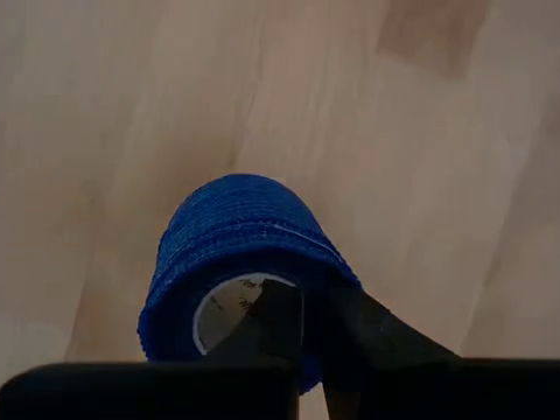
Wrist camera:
Point to the small blue cylinder, then give the depth in cm.
x=232, y=252, 8.3 cm

